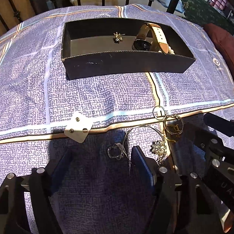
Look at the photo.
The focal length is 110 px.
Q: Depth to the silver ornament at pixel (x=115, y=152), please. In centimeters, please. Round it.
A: 12 centimeters
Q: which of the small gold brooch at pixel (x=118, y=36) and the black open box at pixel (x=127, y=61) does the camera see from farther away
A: The small gold brooch
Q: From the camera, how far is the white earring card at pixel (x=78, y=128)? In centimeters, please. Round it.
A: 12 centimeters
